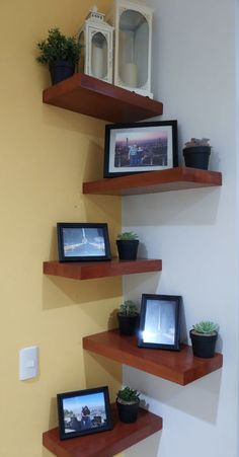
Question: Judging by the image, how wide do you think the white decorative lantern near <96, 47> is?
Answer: 0.1 metres

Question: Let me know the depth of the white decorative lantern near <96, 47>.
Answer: 1.8 metres

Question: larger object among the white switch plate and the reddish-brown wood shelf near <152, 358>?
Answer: The reddish-brown wood shelf

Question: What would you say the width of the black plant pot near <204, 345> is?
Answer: 0.1 metres

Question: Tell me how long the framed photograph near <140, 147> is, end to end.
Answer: 0.3 metres

